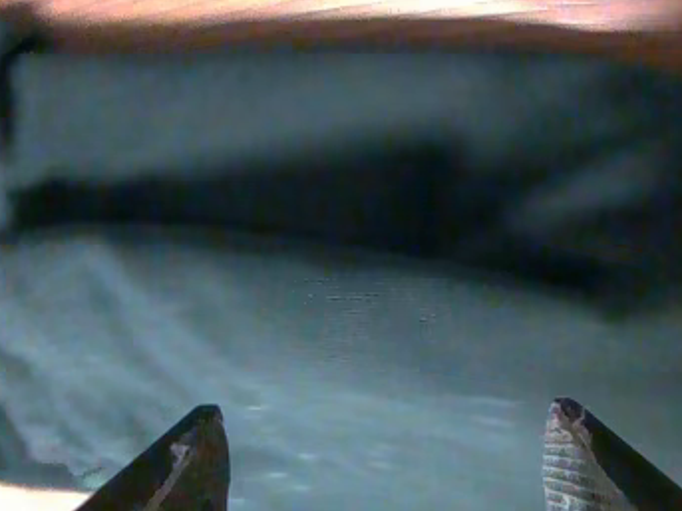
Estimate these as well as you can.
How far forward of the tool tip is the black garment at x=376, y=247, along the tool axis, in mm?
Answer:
70 mm
